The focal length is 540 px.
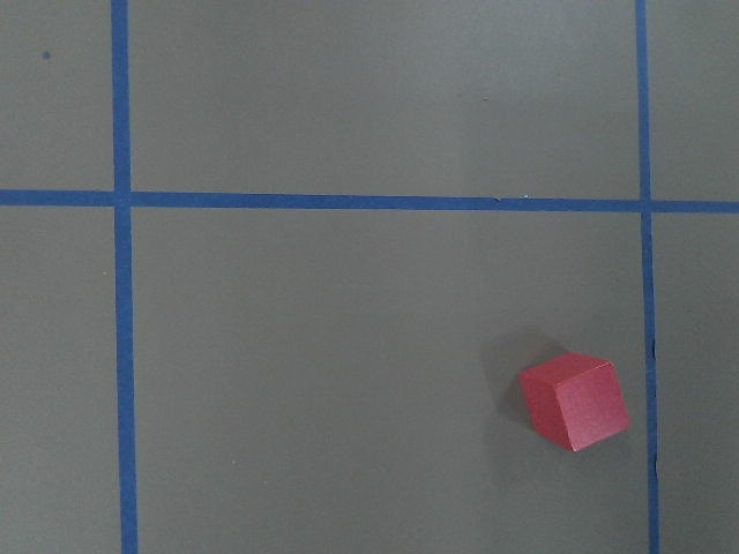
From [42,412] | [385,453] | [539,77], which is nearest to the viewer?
[42,412]

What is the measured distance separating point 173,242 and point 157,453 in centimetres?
14.1

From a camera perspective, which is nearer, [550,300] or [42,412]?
[42,412]

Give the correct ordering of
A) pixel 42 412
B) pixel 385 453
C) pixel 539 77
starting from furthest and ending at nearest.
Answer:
pixel 539 77
pixel 385 453
pixel 42 412

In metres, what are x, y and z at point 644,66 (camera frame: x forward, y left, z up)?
(0.446, -0.230, 0.178)

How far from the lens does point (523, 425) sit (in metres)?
0.418

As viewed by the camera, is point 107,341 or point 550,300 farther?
point 550,300

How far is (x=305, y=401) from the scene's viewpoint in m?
0.379

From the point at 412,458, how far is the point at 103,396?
8.61 inches

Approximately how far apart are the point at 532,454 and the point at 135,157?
36.3 centimetres

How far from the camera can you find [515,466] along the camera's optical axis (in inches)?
16.38

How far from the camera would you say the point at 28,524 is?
0.338 m

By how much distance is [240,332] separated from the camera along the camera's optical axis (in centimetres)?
37.0

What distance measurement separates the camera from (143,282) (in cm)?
35.5

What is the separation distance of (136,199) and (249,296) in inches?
3.85

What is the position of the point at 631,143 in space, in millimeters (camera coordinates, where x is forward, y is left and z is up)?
(442, -216, 112)

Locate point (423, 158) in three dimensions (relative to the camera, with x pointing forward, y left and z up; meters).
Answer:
(0.401, -0.040, 0.090)

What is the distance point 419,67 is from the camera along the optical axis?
1.313 feet

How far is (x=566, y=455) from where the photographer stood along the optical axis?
0.426 m

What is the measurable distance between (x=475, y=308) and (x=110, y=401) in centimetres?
26.3

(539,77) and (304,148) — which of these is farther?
(539,77)

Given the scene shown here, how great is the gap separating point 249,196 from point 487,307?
0.195 meters

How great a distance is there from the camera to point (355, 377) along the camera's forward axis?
388 mm
